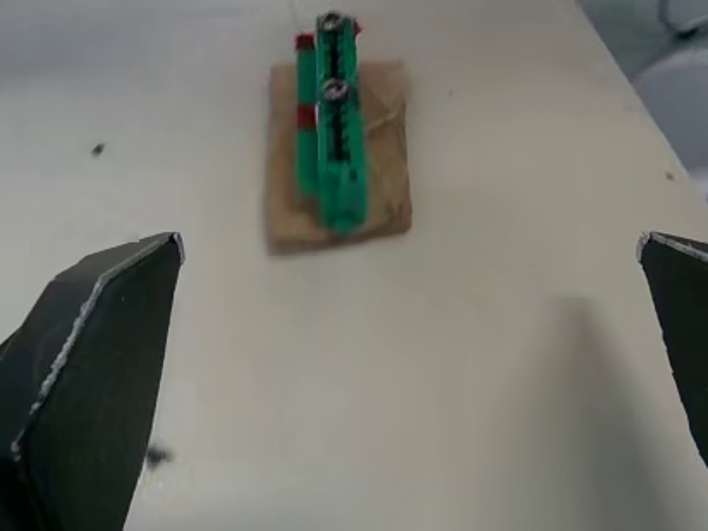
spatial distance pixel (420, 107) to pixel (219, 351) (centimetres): 6.9
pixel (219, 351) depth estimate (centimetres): 11.3
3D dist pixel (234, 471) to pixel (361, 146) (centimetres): 5.8
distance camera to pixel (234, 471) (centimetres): 10.2
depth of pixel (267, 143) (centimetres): 14.0
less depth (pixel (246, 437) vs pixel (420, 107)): pixel (246, 437)
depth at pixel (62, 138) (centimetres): 14.0
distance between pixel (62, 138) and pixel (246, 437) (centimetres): 7.8
